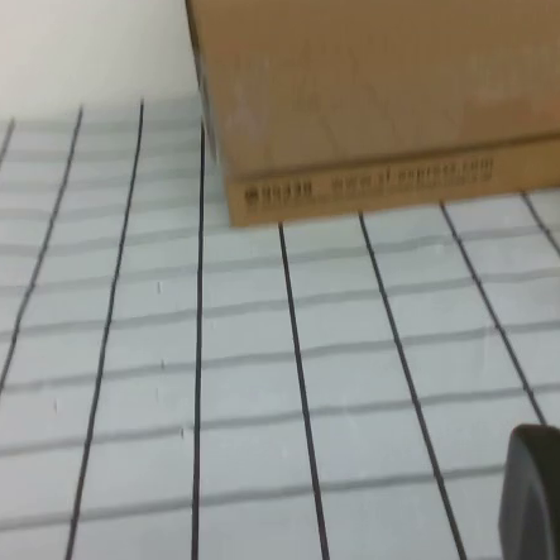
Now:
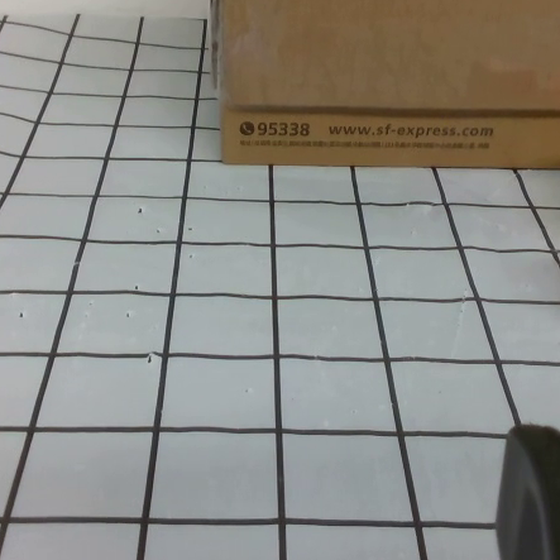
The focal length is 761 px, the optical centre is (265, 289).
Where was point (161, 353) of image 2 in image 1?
[192, 425]
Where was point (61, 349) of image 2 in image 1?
[96, 433]
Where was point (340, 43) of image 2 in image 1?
[329, 99]
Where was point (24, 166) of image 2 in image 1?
[46, 257]
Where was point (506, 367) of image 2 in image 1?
[537, 393]
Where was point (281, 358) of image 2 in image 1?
[310, 413]
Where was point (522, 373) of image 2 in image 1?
[554, 397]
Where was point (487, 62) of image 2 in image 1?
[475, 95]
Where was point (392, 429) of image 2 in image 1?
[429, 471]
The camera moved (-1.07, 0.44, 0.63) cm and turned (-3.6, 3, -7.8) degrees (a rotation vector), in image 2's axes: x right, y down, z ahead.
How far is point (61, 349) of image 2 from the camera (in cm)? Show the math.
In image 1: (96, 433)
Lens distortion: small
With the camera's turn undone = (96, 433) rotated by (3.6, -3, 7.8) degrees = (41, 359)
Shift in x = 41 - 61 = -20 px
Pixels from centre = 41 - 265 = -224 px
Depth = (focal length * move right - pixels from centre * move ahead) / shift = (761 * (-1.07) - (-224) * 0.63) / (-20) = (-814.27 - (-141.12)) / (-20) = -673.15 / (-20) = 33.7 cm
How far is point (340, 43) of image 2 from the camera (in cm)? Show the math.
In image 1: (329, 99)
Lens distortion: small
With the camera's turn undone = (329, 99) rotated by (3.6, -3, 7.8) degrees = (319, 56)
Shift in x = 319 - 340 = -21 px
Pixels from centre = 319 - 265 = 54 px
Depth = (focal length * move right - pixels from centre * move ahead) / shift = (761 * (-1.07) - 54 * 0.63) / (-21) = (-814.27 - 34.02) / (-21) = -848.29 / (-21) = 40.4 cm
